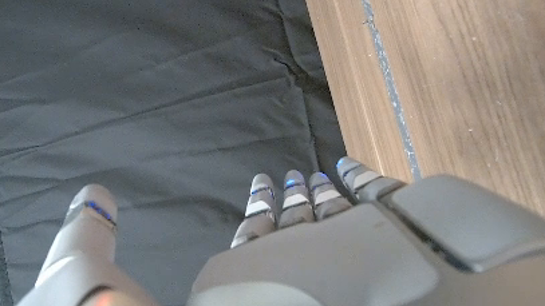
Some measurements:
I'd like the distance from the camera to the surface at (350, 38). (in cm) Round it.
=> 39 centimeters.
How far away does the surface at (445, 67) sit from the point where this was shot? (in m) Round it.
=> 0.21 meters.
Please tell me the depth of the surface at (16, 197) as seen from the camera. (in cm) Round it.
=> 63 centimeters.
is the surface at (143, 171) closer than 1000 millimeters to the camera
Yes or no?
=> Yes.
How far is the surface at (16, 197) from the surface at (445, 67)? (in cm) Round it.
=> 83 centimeters.
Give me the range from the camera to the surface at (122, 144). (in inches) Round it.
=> 24 inches.
